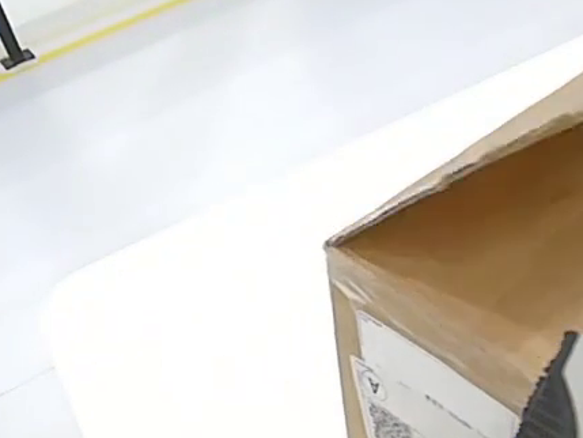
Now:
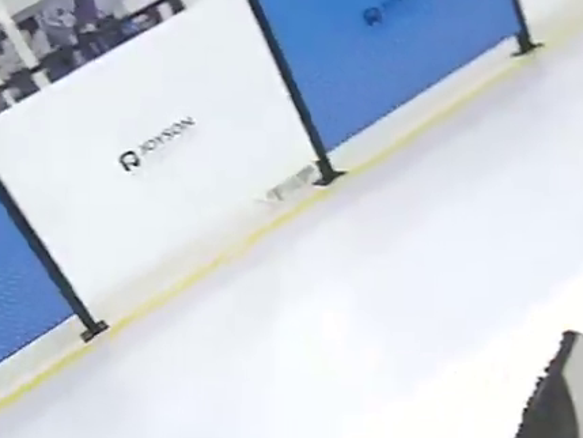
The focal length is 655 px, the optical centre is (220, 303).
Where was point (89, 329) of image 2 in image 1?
[11, 56]
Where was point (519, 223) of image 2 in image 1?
[492, 20]
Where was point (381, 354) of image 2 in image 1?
[341, 120]
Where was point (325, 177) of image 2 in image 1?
out of view
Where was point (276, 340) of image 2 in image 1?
[230, 93]
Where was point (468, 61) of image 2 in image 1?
out of view
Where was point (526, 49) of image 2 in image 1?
out of view
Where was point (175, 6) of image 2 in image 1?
out of view
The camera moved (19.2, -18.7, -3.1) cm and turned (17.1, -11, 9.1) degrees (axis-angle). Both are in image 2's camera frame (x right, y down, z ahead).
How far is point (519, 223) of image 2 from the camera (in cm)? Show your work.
Match in image 1: (492, 20)
Lens distortion: too large to triangulate
Depth ≈ 208.9 cm
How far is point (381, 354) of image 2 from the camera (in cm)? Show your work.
Match in image 1: (341, 120)
Lens distortion: small
Without the rotation = (341, 120) rotated by (-17.1, 11, -9.1) degrees = (454, 289)
Disparity in x = 454 − 381 = 73 px
Pixels from centre = 454 − 220 = 234 px
Depth = (focal length × move right − pixels from centre × move ahead) ÷ disparity = (655 × 19.2 − 234 × (-3.1)) ÷ 73 = (12576 − (-725.4)) ÷ 73 = 13301.4 ÷ 73 = 182.2 cm
